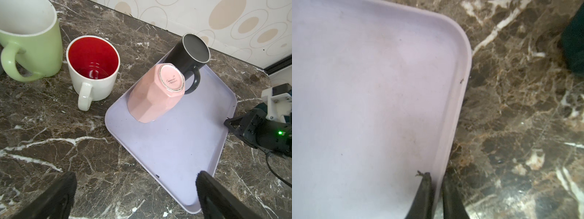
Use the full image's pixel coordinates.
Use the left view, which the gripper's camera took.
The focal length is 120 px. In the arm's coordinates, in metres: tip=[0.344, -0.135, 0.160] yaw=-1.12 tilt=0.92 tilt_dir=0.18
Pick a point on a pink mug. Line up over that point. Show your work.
Pink mug: at (153, 98)
Going straight down, the gripper lands at: (107, 173)
Gap right in the image: about 0.053 m
Gap up in the image: about 0.105 m
Image right, in the arm's axes = (cos(yaw), sin(yaw)) = (cos(-1.12), sin(-1.12)) = (0.436, -0.900)
Image up, in the arm's axes = (-sin(yaw), cos(yaw)) = (0.900, 0.436)
Move = gap right * image right + gap up * image up = 0.053 * (0.436, -0.900) + 0.105 * (0.900, 0.436) = (0.118, -0.002) m
Target = tip + move = (0.344, -0.135) + (0.118, -0.002) = (0.462, -0.137) m
Distance to move = sqrt(0.118^2 + (-0.002)^2) = 0.118 m
Already lined up (within 0.02 m)? 0.118 >= 0.02, so no
